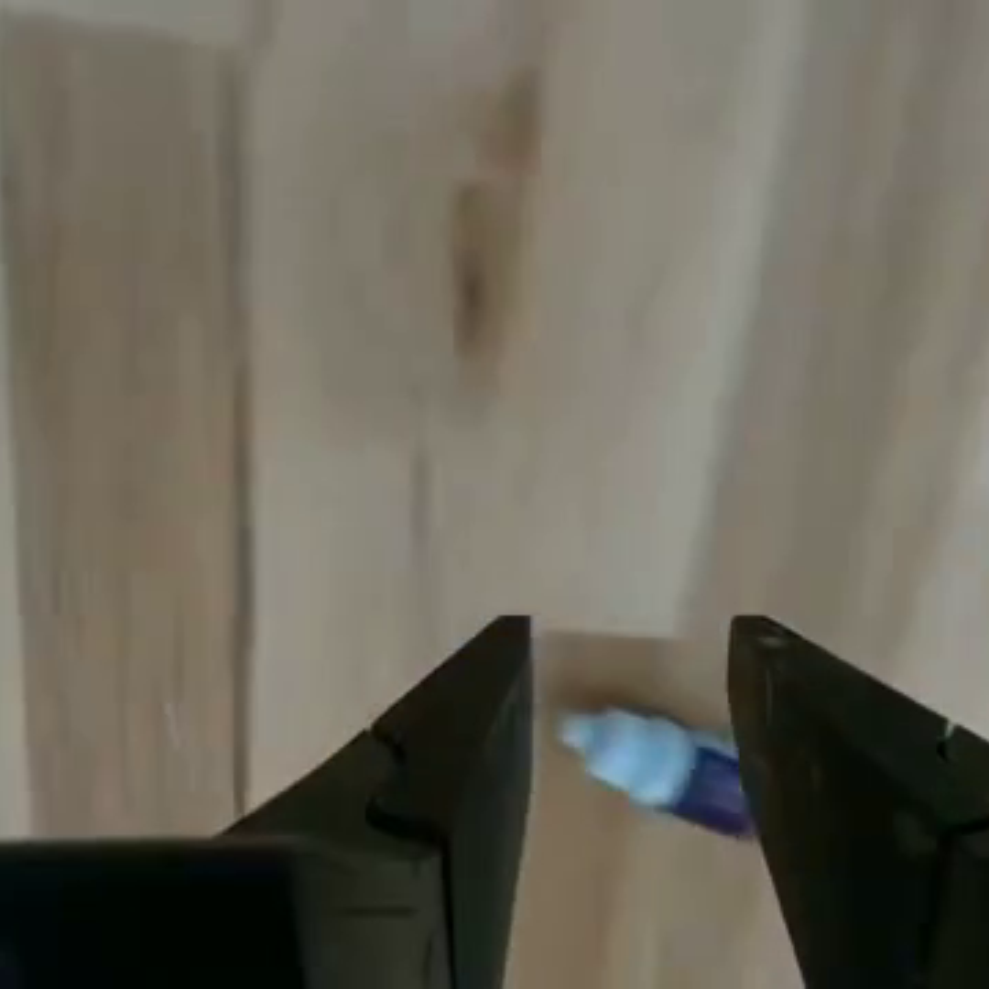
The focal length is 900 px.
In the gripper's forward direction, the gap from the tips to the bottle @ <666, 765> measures 6 cm.
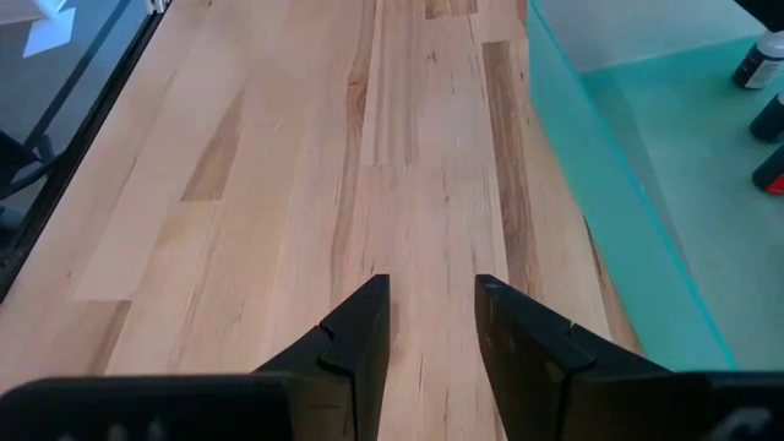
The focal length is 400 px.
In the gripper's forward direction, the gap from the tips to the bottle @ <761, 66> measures 15 cm.
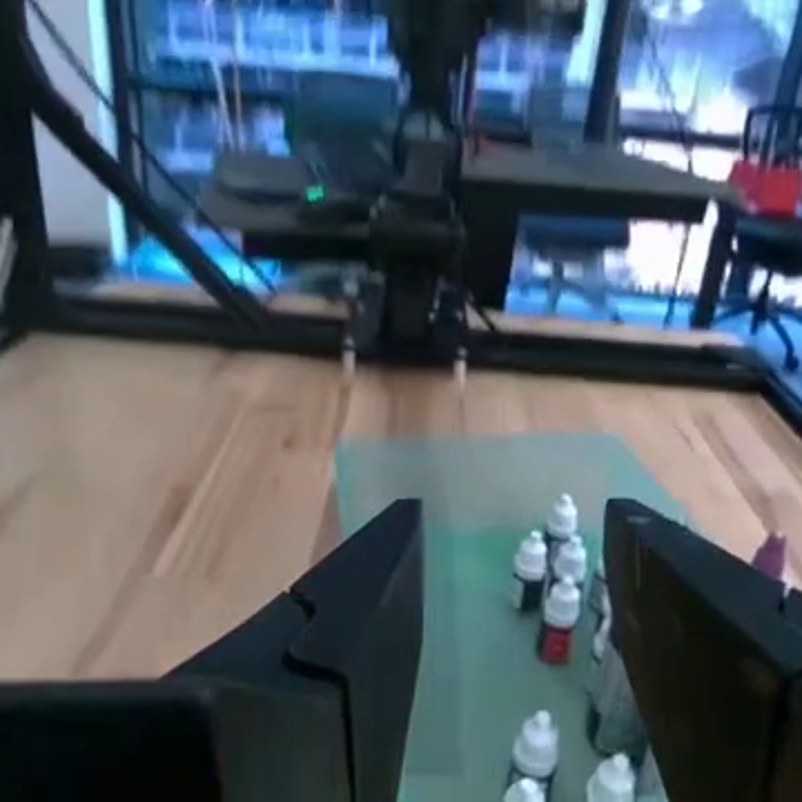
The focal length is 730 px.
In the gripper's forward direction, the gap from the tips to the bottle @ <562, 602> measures 21 cm.
